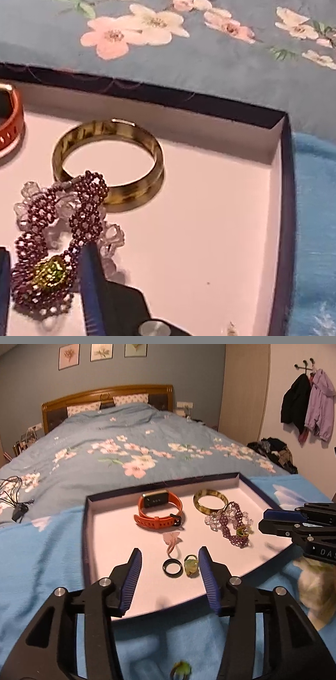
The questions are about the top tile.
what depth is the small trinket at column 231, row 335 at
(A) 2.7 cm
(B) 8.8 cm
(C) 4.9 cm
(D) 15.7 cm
(D)
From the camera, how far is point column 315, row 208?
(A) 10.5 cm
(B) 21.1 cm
(B)
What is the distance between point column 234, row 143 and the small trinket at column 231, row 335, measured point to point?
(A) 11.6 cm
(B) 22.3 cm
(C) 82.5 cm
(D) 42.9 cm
(A)
